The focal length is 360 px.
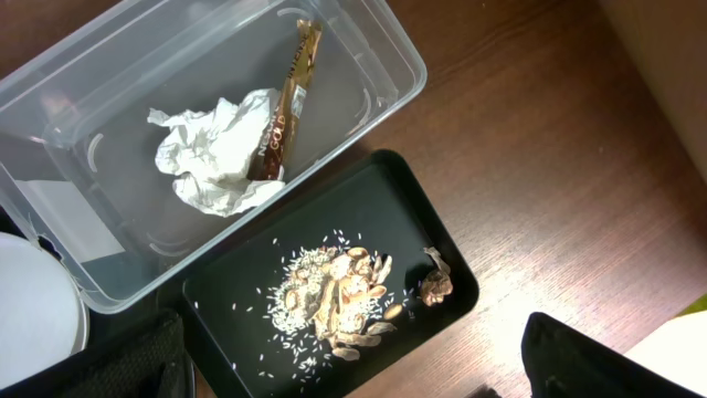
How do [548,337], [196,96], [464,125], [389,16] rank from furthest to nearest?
[464,125] → [196,96] → [389,16] → [548,337]

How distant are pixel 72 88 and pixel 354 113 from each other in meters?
0.26

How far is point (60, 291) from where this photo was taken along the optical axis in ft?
1.15

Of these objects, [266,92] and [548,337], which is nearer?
[548,337]

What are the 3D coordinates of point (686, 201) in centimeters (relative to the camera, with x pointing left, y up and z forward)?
(-41.3, -0.5, 43.7)

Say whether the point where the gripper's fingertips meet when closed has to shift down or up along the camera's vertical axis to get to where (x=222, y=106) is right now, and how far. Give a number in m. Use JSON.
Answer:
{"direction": "up", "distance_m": 0.115}

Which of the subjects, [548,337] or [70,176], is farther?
[70,176]

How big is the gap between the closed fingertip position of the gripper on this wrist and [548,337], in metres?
0.05

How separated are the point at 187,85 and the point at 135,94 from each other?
0.168 feet

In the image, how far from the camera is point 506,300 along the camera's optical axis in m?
0.41

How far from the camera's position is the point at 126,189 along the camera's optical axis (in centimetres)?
36.1

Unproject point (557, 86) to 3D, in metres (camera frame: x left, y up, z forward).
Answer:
(-0.245, 0.131, 0.422)

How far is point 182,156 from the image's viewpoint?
324mm

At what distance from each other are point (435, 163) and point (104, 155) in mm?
347

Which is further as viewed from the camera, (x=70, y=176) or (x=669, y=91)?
(x=669, y=91)

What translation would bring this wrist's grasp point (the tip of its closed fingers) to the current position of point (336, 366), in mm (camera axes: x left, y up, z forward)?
(15, -144, 284)

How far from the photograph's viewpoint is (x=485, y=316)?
1.326 feet

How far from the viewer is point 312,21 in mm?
365

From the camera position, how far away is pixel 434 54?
0.41 meters

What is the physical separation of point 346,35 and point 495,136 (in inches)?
7.96

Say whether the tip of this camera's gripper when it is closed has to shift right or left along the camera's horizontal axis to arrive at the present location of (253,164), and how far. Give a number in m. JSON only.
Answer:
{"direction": "left", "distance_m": 0.089}

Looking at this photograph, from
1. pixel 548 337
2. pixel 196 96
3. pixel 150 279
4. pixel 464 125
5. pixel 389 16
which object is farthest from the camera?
pixel 464 125

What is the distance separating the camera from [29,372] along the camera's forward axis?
34.8cm

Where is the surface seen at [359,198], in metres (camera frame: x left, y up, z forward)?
(-0.010, -0.001, 0.387)

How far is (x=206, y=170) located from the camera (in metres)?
0.32

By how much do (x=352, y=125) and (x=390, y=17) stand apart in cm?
12.4

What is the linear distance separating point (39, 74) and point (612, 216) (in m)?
0.58
